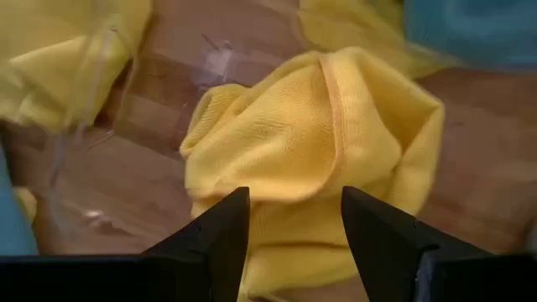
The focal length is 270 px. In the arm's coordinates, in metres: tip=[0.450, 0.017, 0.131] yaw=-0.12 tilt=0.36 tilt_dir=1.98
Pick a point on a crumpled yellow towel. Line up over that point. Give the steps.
Crumpled yellow towel: pixel (310, 143)
Spot straight below the gripper: (306, 182)
Gap right in the image ≈ 0.002 m
Gap up in the image ≈ 0.020 m
Image right, in the arm's axes = (cos(yaw), sin(yaw)) = (cos(-0.12), sin(-0.12)) = (0.993, -0.120)
Image up, in the arm's axes = (-sin(yaw), cos(yaw)) = (0.120, 0.993)
Move = gap right × image right + gap up × image up = 0.002 × (0.993, -0.120) + 0.020 × (0.120, 0.993) = (0.004, 0.020) m
New position = tip + move = (0.450, 0.017) + (0.004, 0.020) = (0.454, 0.037) m
Distance to move = √(0.004² + 0.020²) = 0.02040 m
Lined up to begin with (within 0.02 m)? 0.02040 ≥ 0.02, so no
